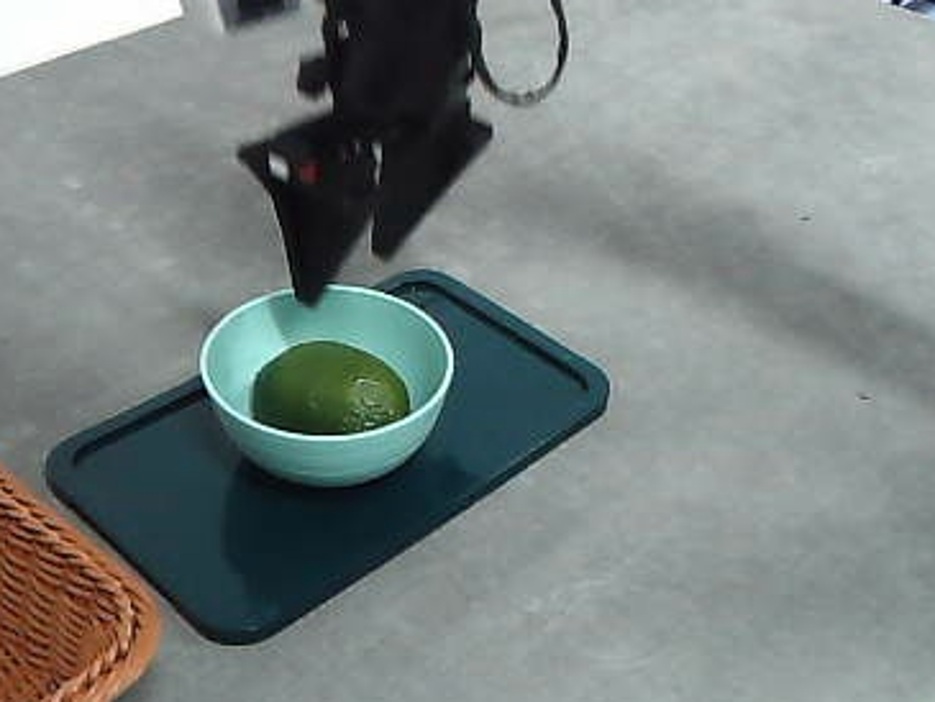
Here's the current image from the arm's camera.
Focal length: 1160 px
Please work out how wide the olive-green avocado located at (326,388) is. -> 7.4 cm.
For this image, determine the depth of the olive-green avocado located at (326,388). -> 56.0 cm.
